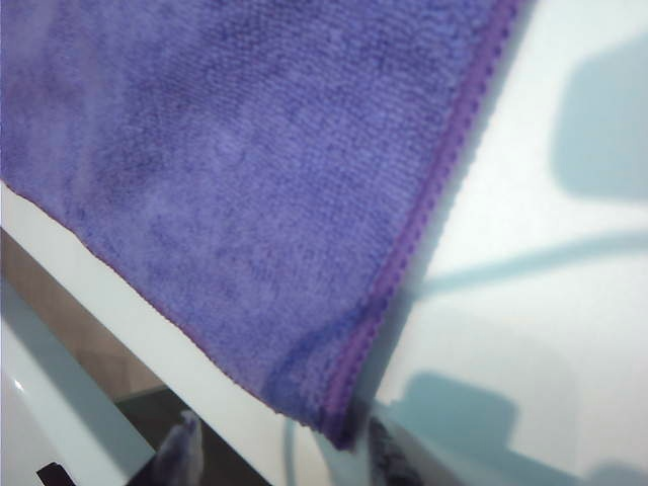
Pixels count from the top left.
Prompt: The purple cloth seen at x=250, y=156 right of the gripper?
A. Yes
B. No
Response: B. No

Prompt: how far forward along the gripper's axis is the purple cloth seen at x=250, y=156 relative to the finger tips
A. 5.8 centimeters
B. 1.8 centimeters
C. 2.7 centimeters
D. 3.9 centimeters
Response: A. 5.8 centimeters

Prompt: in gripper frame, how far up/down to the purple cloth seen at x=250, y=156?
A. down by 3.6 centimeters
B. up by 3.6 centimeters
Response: B. up by 3.6 centimeters

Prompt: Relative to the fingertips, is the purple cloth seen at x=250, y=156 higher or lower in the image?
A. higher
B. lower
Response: A. higher

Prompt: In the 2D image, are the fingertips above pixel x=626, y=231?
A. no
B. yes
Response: A. no

